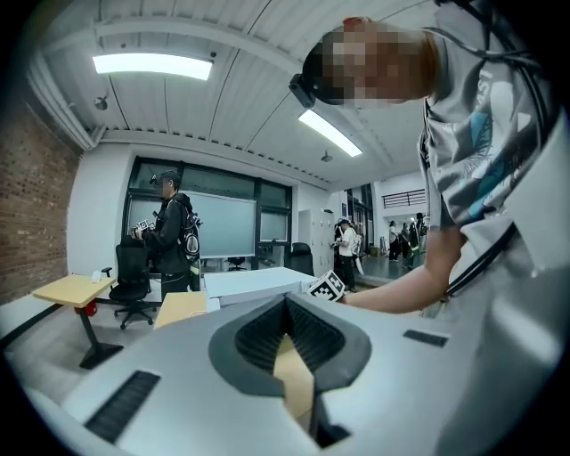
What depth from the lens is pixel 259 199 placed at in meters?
3.10

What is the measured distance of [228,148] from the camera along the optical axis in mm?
2289

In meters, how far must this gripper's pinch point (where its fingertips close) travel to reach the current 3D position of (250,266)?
3.10

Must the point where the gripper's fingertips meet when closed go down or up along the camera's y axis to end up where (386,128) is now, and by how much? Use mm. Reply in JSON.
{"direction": "up", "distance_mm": 1603}

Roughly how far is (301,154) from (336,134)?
3.751 ft

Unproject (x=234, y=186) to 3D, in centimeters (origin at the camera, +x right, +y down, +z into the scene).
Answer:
(-114.2, -92.3, 284.1)

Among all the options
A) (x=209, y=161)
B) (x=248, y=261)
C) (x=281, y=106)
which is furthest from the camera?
(x=248, y=261)

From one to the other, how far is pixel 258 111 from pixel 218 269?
2.90 m

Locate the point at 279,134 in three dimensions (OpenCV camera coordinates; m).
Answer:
(-0.107, -1.583, 2.021)

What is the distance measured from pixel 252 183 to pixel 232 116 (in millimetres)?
1626

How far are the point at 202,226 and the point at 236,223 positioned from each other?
70.5 centimetres

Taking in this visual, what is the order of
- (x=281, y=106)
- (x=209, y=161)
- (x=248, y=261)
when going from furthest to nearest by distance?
(x=248, y=261)
(x=209, y=161)
(x=281, y=106)

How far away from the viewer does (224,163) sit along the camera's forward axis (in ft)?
7.82

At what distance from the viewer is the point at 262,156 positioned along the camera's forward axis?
2.68 meters

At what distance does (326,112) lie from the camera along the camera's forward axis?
1.47 meters

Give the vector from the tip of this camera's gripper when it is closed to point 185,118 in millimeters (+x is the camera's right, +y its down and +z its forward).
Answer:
(-1518, -1715, 1292)

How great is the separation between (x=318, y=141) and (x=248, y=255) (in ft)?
8.97

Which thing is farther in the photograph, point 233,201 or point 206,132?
point 233,201

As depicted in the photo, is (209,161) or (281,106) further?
(209,161)

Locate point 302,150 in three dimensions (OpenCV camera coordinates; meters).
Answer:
(0.336, -1.544, 2.439)

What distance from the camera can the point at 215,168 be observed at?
8.324ft

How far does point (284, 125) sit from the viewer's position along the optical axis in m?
1.80

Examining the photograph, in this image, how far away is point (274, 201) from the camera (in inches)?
132.54

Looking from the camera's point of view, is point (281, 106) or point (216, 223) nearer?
point (281, 106)

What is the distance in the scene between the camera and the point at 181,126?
1.53 m

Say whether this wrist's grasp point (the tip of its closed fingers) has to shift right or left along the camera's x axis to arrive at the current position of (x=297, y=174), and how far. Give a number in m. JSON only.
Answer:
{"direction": "right", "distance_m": 0.307}

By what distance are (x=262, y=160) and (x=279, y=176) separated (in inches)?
21.59
